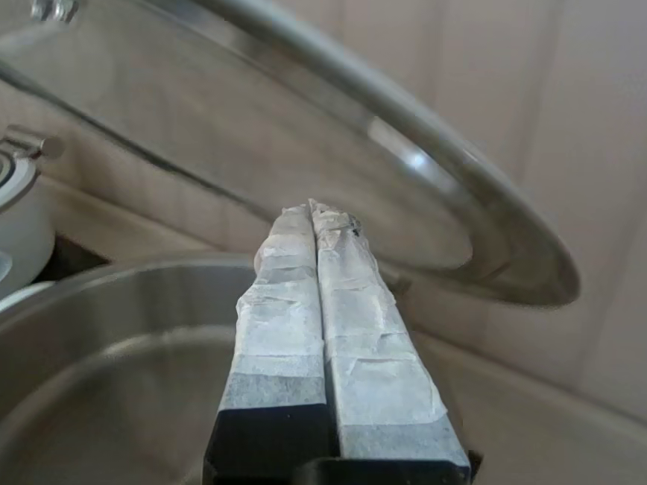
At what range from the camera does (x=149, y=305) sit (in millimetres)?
374

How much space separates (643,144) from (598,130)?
0.078 feet

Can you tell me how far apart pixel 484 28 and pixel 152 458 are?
14.33 inches

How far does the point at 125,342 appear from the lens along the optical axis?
373 mm

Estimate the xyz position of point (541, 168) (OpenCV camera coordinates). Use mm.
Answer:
(139, -48, 322)

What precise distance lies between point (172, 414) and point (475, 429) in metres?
0.234

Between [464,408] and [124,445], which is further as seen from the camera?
[464,408]

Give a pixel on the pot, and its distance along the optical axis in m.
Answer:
[93, 360], 0.360 m

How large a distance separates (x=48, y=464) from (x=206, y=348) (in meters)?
0.139

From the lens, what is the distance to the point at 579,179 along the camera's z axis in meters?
0.312

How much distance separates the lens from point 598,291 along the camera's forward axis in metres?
0.337

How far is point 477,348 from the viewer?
0.413 metres

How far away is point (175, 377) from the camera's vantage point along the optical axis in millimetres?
373

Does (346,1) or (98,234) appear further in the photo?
(98,234)

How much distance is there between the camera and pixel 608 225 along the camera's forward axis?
31.5 centimetres

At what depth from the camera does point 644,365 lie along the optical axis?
342mm

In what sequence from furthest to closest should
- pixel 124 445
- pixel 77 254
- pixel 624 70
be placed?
pixel 77 254 > pixel 124 445 > pixel 624 70

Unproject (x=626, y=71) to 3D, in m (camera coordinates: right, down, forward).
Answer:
(0.163, -0.093, 0.274)
